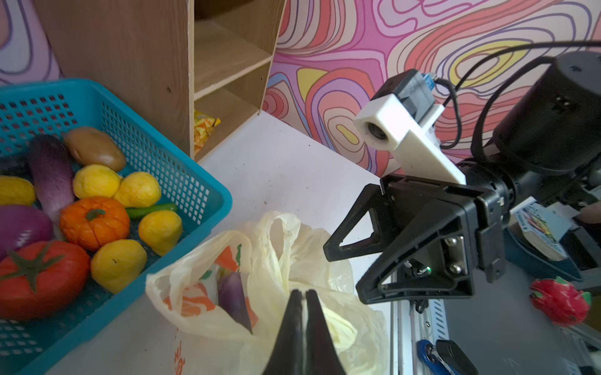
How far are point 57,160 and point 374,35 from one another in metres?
0.680

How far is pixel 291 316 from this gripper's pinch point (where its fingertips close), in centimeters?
2.0

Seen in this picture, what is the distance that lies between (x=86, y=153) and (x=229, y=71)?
27.7 cm

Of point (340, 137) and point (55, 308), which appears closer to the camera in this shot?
point (55, 308)

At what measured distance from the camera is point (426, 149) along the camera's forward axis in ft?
0.498

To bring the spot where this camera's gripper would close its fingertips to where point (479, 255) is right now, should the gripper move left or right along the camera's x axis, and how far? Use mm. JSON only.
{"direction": "right", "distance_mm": 121}

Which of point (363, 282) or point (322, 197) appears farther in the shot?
point (322, 197)

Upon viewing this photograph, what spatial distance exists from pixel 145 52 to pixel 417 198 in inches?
15.60

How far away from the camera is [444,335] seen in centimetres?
42.5

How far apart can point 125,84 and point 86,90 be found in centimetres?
7.5

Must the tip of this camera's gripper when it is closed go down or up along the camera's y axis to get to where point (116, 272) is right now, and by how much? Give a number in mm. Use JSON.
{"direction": "down", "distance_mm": 53}

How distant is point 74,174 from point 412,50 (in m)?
0.734

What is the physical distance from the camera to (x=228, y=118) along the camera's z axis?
1.891 ft

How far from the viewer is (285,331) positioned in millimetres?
69

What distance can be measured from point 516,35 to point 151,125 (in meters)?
0.780

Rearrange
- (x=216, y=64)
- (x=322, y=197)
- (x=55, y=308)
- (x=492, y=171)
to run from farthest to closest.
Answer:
(x=322, y=197)
(x=216, y=64)
(x=55, y=308)
(x=492, y=171)

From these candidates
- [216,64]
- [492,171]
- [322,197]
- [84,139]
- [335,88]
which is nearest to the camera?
[492,171]

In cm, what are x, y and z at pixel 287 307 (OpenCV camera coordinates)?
(-0.6, 4.5, 8.2)

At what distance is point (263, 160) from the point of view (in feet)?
1.810

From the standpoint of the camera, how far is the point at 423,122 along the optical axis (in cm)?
14.7

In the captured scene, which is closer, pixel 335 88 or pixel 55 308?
pixel 55 308

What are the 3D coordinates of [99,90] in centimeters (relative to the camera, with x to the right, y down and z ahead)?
(-34.6, -15.0, 35.8)

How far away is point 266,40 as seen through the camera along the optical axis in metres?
0.539

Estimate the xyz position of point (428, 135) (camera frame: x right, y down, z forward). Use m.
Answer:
(0.092, -0.034, 0.153)

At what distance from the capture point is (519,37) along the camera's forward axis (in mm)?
460

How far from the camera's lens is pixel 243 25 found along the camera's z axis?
0.534 m

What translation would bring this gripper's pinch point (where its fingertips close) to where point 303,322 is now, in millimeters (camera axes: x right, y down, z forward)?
(1, -6, -20)
